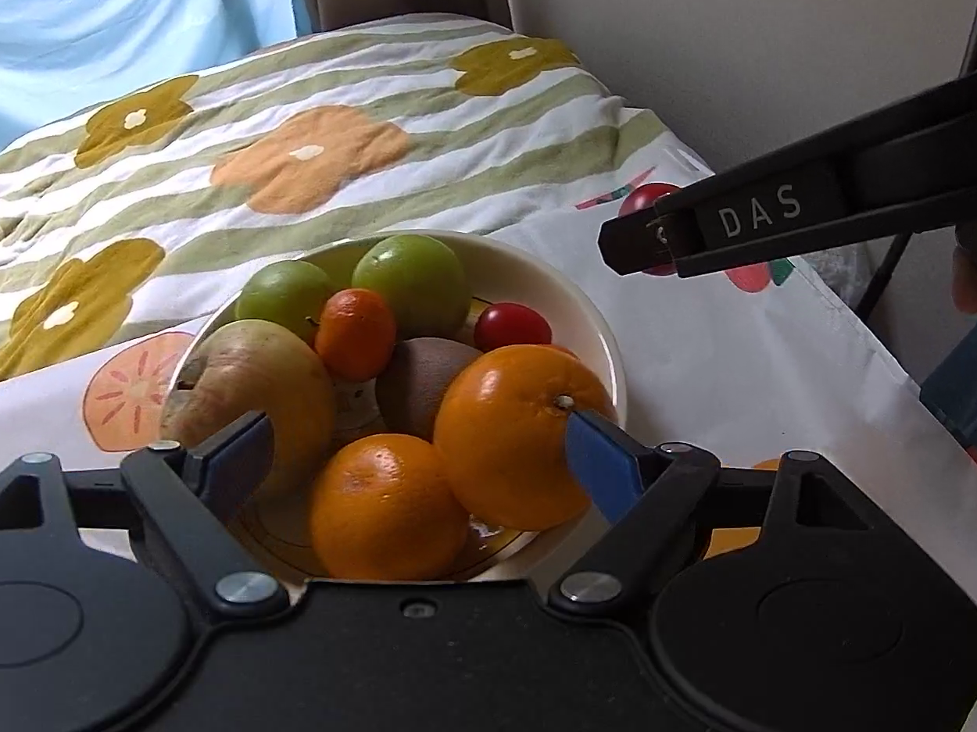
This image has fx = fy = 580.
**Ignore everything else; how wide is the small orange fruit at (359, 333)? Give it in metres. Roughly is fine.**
approximately 0.03 metres

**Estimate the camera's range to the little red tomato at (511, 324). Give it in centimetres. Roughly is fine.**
approximately 26 centimetres

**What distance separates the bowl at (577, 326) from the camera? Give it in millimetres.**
approximately 255 millimetres

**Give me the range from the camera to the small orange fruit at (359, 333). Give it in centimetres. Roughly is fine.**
approximately 23 centimetres

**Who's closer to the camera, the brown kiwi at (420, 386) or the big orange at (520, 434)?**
the big orange

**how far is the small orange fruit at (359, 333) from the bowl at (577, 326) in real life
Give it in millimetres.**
approximately 98 millimetres

